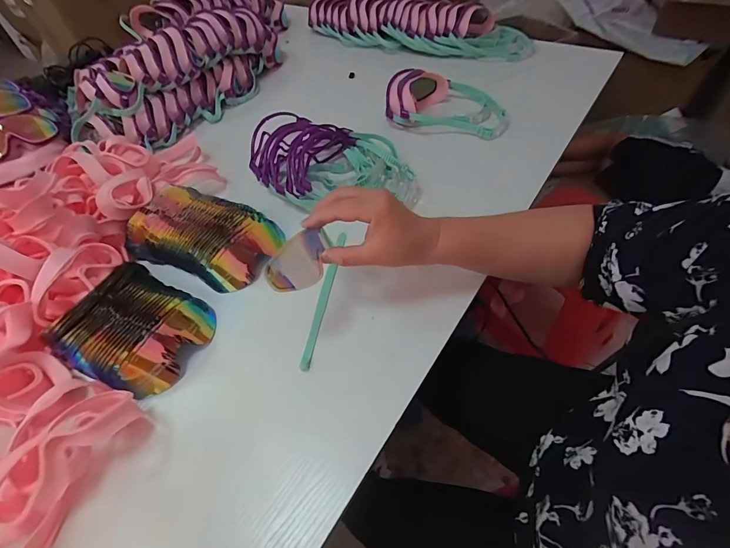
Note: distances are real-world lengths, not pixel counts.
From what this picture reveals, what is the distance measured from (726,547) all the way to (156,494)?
0.431 metres

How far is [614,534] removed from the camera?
244 millimetres

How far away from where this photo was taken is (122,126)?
69.6 centimetres

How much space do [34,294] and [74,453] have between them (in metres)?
0.190

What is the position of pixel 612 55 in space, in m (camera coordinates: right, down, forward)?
(0.565, -0.499, 0.848)

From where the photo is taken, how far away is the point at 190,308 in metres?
0.462

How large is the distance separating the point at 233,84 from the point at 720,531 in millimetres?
939

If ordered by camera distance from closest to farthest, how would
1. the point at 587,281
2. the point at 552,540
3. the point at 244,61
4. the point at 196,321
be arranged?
the point at 552,540, the point at 587,281, the point at 196,321, the point at 244,61

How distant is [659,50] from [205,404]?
214.0cm

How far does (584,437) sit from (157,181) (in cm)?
66.6

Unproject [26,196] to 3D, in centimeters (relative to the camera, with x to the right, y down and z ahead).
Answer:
(-42.0, -9.6, 46.0)

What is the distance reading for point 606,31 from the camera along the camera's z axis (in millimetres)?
1623

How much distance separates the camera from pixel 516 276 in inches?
17.05

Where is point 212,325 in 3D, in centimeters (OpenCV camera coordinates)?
(-19.3, 6.5, 47.0)

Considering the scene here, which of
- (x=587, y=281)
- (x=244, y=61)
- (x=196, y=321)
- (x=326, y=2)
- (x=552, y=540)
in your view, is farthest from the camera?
(x=326, y=2)

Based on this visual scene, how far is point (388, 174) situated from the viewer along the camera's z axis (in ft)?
1.973

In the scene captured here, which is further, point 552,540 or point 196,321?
point 196,321

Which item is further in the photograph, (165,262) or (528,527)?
(165,262)

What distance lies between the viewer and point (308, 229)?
1.300ft

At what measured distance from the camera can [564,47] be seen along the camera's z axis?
864 millimetres

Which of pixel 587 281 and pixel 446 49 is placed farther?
pixel 446 49

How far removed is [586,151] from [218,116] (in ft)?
5.342

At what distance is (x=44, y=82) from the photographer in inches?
35.03
